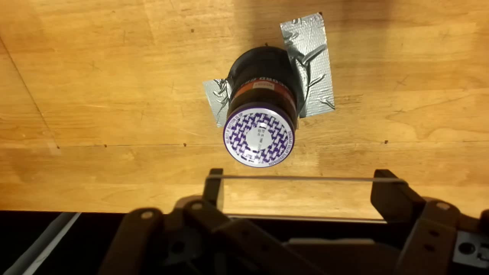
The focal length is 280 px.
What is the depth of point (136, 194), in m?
0.509
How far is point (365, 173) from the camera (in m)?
0.427
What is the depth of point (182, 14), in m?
0.341
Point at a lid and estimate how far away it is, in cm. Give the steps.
Position in the image: (258, 130)
Endpoints: (223, 135), (293, 135)
Span in pixels = 293 - 223 = 70 px
Physical span ≈ 6.5 cm
Distance = focal length * physical span / span in pixels = 280 * 6.5 / 70 = 26.0 cm
